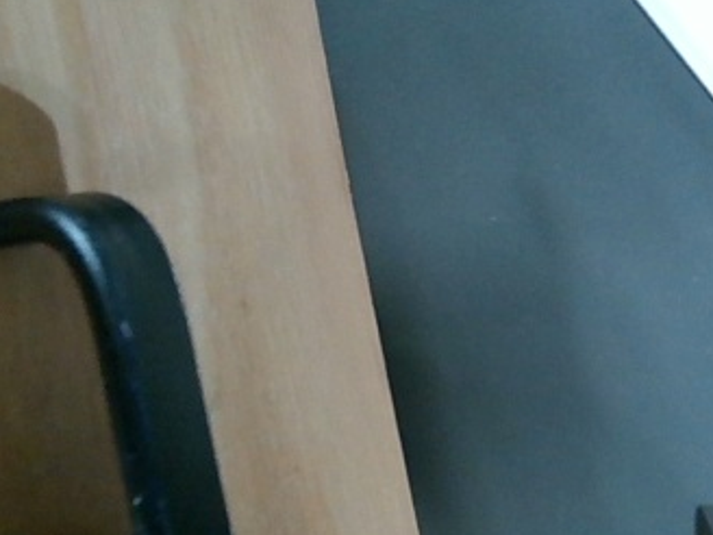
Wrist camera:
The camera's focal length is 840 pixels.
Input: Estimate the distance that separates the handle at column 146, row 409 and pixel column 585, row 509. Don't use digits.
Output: thirty-one centimetres
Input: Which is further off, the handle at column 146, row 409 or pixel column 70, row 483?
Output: pixel column 70, row 483
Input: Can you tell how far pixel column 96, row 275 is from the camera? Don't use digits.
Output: thirteen centimetres
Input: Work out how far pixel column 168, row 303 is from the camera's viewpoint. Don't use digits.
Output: thirteen centimetres
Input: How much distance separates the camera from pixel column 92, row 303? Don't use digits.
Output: thirteen centimetres
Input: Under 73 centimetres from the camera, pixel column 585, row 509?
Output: yes
